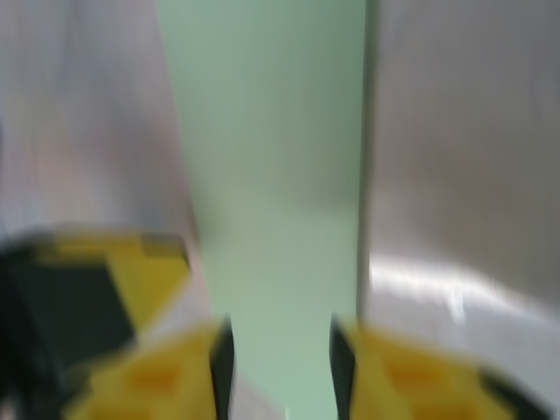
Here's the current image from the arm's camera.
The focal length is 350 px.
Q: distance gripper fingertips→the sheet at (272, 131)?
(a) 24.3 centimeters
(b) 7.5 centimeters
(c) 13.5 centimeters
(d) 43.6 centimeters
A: b
